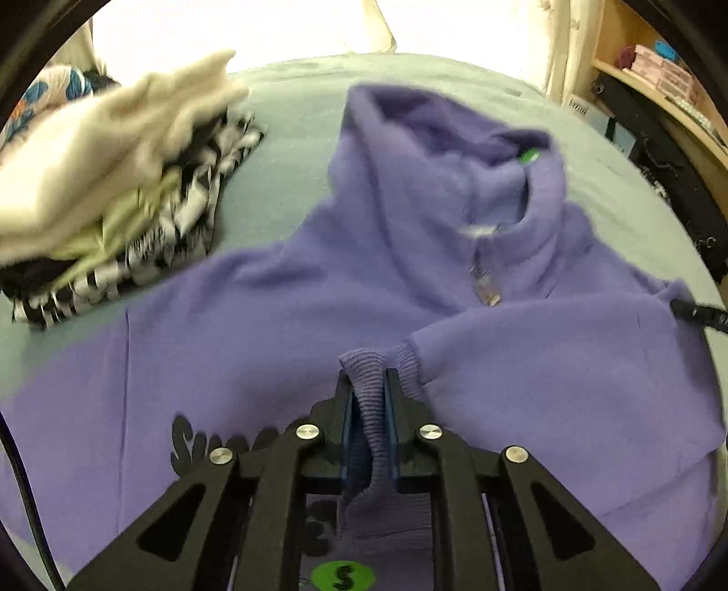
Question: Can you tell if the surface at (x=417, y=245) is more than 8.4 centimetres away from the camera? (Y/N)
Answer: Y

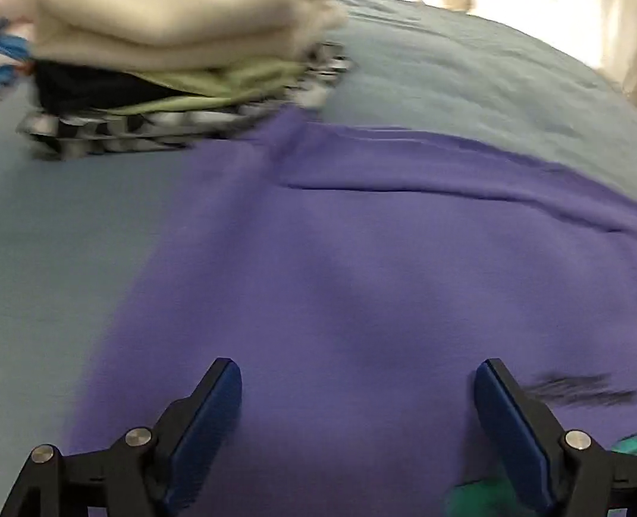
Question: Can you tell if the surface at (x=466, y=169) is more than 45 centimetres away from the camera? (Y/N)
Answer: N

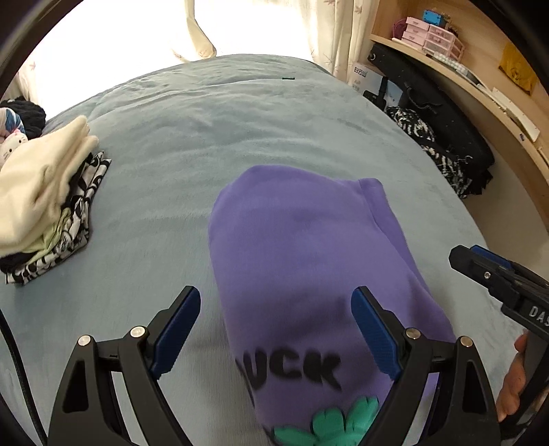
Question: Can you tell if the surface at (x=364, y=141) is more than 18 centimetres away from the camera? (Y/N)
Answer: Y

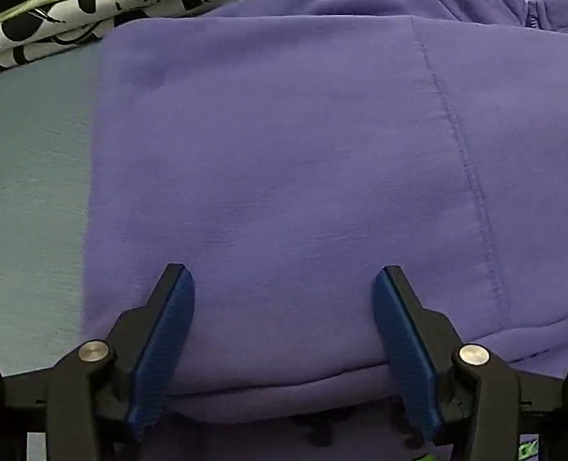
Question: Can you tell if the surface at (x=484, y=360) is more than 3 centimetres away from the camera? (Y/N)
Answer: Y

